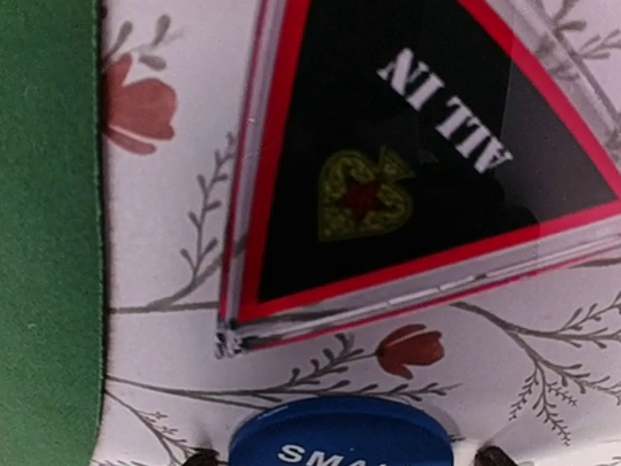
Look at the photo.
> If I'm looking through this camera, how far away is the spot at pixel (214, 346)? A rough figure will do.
~7 cm.
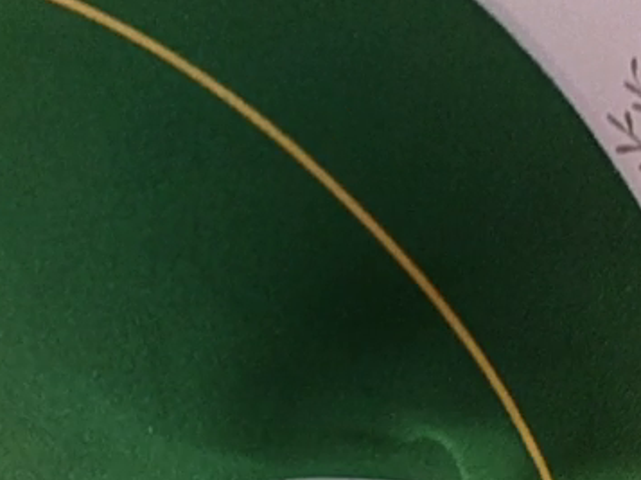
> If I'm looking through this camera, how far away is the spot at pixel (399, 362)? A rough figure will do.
~10 cm.
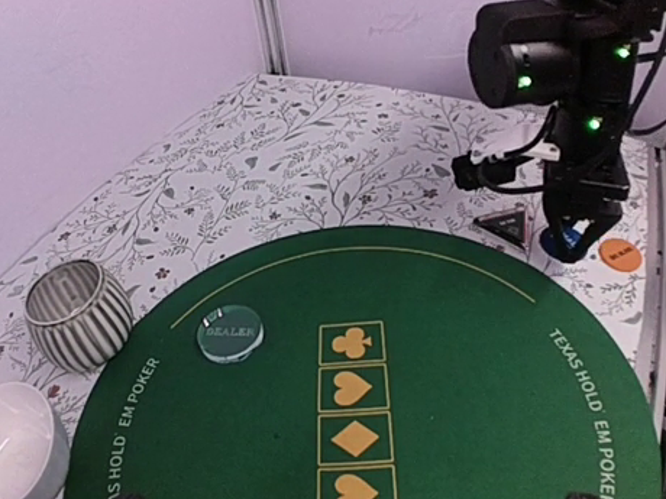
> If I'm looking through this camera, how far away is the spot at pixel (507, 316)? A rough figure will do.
~42 cm.
